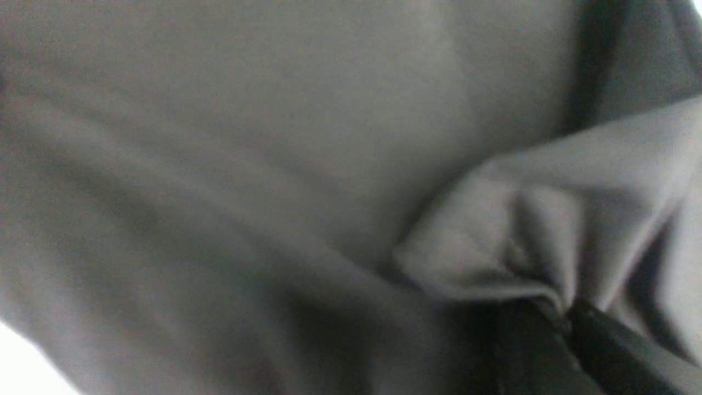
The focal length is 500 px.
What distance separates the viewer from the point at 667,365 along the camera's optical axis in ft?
0.29

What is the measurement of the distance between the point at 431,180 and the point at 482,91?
0.03m

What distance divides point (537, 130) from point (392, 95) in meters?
0.05

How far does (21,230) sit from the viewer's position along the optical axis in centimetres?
14.5

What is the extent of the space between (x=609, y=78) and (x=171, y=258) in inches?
5.56

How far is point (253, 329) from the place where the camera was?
0.15m

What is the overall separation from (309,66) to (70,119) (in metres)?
0.07

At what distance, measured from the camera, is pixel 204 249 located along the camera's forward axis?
0.15 meters

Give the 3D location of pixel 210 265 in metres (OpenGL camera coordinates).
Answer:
(-0.042, -0.018, -0.150)

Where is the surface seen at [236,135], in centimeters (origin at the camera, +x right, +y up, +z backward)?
(-3.5, 2.1, -15.2)

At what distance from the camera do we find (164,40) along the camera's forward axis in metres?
0.15

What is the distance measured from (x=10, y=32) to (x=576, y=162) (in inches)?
6.36

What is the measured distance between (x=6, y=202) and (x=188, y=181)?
5.2cm

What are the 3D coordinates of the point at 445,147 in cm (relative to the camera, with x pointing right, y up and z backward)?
(2.9, 1.7, -15.5)

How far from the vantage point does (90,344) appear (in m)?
0.15

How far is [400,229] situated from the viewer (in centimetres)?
14.9

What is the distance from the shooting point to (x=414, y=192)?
5.99 inches

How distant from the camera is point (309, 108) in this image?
0.504 feet
